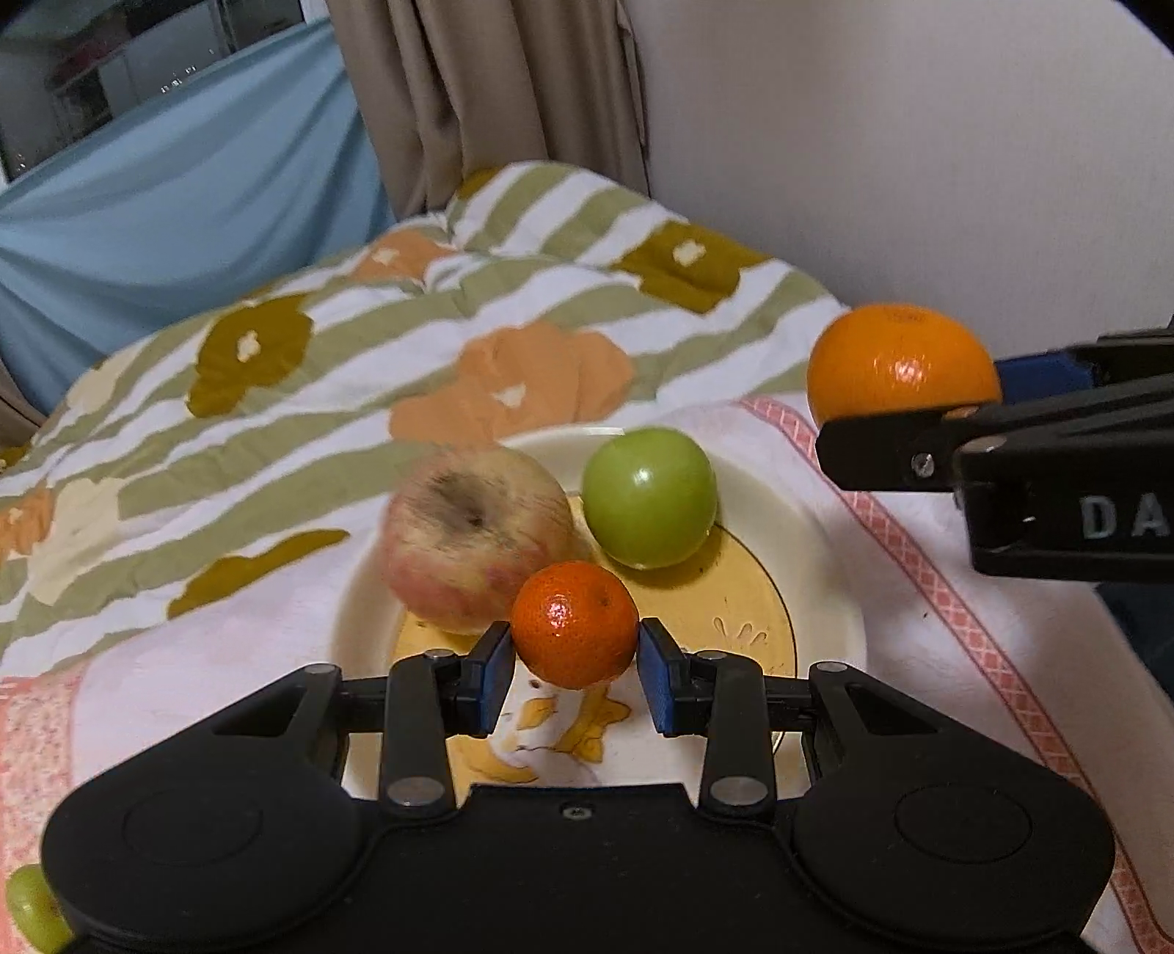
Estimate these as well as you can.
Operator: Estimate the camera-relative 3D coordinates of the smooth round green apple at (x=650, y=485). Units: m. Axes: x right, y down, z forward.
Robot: (0.027, -0.009, 0.202)
